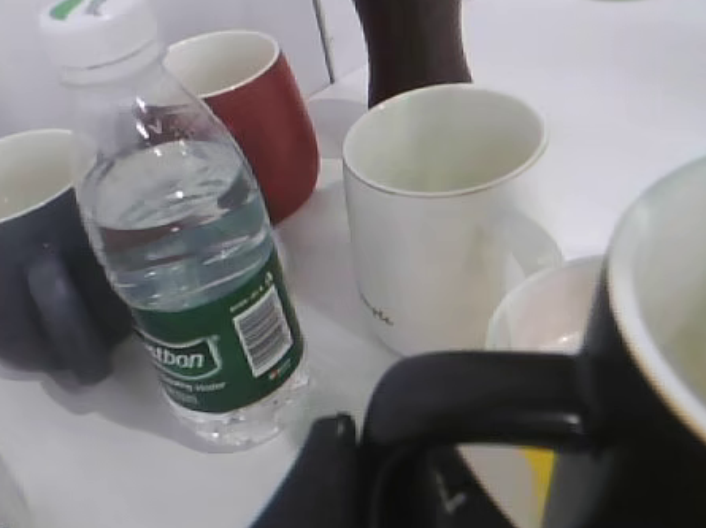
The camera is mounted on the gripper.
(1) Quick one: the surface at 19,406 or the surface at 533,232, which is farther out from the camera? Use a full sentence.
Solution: As for the surface at 533,232 and the surface at 19,406, the farther away is the surface at 19,406.
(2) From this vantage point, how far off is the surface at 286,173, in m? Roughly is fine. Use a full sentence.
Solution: Looking through the camera, the surface at 286,173 is about 0.42 meters away.
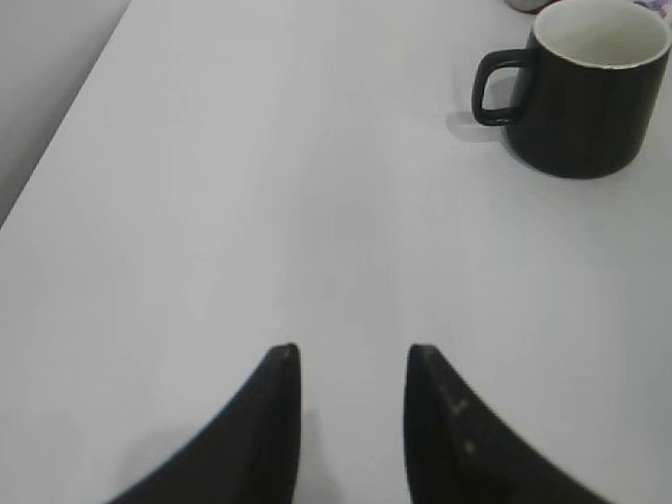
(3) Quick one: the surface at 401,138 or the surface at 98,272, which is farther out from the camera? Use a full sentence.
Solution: As for the surface at 98,272 and the surface at 401,138, the farther away is the surface at 401,138.
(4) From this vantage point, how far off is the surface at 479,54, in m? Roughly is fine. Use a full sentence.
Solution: Looking through the camera, the surface at 479,54 is about 0.49 meters away.
